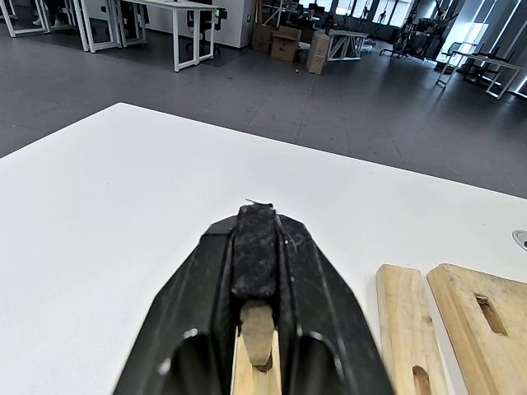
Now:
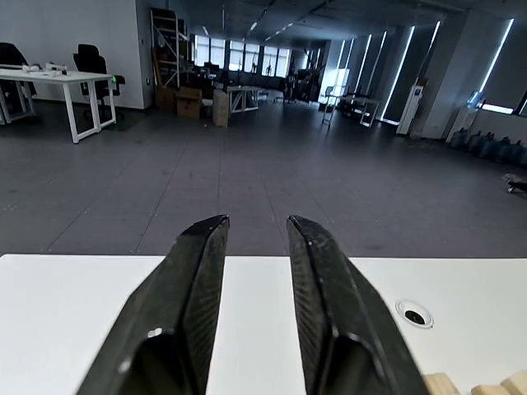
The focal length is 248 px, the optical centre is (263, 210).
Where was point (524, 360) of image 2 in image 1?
out of view
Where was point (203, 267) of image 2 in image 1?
on the gripper
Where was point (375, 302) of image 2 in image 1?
on the gripper
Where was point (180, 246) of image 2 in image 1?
on the gripper
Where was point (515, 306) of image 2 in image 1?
out of view
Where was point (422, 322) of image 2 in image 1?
out of view
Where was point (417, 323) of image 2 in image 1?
out of view
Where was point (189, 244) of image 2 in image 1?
on the gripper
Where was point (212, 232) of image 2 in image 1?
on the gripper
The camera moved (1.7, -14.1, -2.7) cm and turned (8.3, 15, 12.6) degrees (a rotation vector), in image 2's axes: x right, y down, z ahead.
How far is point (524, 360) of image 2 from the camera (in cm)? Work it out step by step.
In image 1: out of view, so can't triangulate
Estimated depth: about 36.7 cm
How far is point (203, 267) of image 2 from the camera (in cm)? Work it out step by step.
In image 1: it moves with the camera, so can't triangulate
Estimated depth: about 6.6 cm
